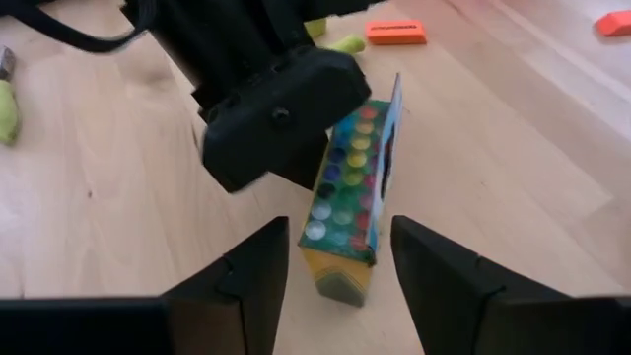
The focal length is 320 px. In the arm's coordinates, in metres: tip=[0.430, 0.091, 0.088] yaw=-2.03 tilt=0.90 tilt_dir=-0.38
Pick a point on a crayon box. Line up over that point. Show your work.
Crayon box: pixel (352, 201)
Spot straight below the gripper: (344, 235)
Offset right in the image ≈ 0.003 m
Offset up in the image ≈ 0.014 m
Image right, in the arm's axes = (cos(yaw), sin(yaw)) = (cos(-2.03), sin(-2.03)) = (-0.443, -0.896)
Image up, in the arm's axes = (-sin(yaw), cos(yaw)) = (0.896, -0.443)
Move = offset right × image right + offset up × image up = 0.003 × (-0.443, -0.896) + 0.014 × (0.896, -0.443) = (0.011, -0.009) m
Target = tip + move = (0.430, 0.091) + (0.011, -0.009) = (0.441, 0.082) m
Length of the move = √(0.011² + (-0.009)²) = 0.014 m
Lined up to begin with (within 0.02 m)? 0.014 < 0.02, so yes
